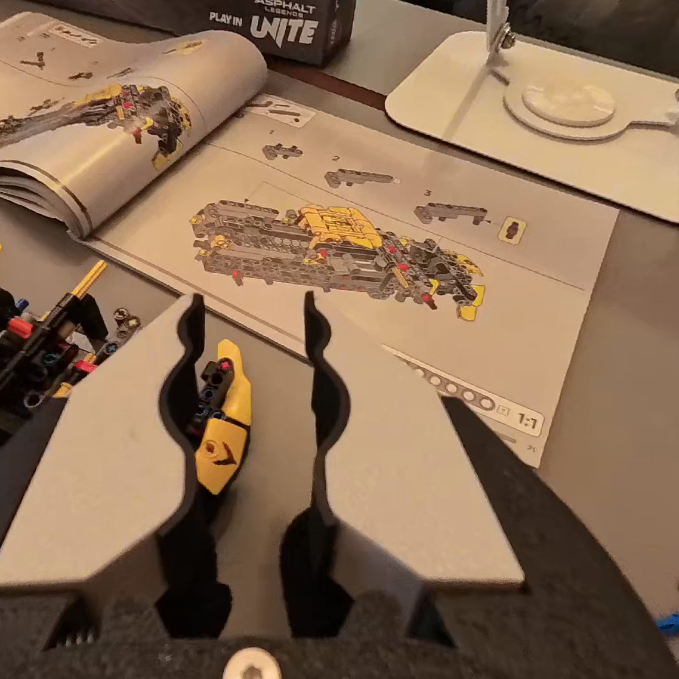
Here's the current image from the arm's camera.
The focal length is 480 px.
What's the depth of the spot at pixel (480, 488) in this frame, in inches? approximately 3.1 inches
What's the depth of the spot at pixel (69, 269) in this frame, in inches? approximately 9.8 inches
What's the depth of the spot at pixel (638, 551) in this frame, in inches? approximately 8.2 inches
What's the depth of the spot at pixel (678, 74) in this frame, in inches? approximately 75.5 inches
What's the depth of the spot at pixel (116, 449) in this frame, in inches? approximately 3.0 inches
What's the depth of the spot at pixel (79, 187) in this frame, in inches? approximately 9.5 inches
